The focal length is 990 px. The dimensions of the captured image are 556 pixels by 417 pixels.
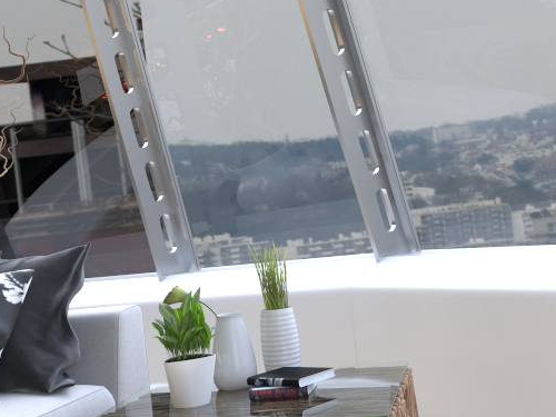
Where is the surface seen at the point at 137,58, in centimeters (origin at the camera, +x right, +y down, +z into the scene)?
(-74, -79, 515)

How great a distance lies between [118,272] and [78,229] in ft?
1.12

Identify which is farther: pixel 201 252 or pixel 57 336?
pixel 201 252

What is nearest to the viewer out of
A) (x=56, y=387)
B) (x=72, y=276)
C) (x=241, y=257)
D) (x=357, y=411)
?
(x=357, y=411)

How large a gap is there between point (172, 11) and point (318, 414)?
9.10ft

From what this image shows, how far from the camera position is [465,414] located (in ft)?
12.7

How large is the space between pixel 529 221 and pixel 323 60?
117 centimetres

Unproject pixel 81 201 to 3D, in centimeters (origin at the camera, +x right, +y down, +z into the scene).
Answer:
(-111, -4, 565)

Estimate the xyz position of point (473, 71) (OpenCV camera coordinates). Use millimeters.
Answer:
(817, -572, 4079)

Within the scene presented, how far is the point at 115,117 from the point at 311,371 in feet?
7.48

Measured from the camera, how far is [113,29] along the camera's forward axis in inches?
203

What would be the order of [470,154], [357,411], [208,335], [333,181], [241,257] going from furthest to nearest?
[241,257] > [333,181] > [470,154] > [208,335] > [357,411]

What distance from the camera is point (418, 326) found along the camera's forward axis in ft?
13.4

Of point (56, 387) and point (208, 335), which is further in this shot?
point (56, 387)

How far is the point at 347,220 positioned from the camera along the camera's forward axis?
16.4 feet

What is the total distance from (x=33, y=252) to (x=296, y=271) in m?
1.88

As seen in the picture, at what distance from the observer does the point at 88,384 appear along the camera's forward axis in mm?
3976

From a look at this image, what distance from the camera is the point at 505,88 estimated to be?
13.0 ft

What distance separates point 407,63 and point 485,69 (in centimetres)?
47

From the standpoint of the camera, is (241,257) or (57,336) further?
(241,257)

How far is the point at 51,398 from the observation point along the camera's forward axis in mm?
3593

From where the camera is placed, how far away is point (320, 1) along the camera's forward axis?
177 inches

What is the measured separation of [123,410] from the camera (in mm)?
3231
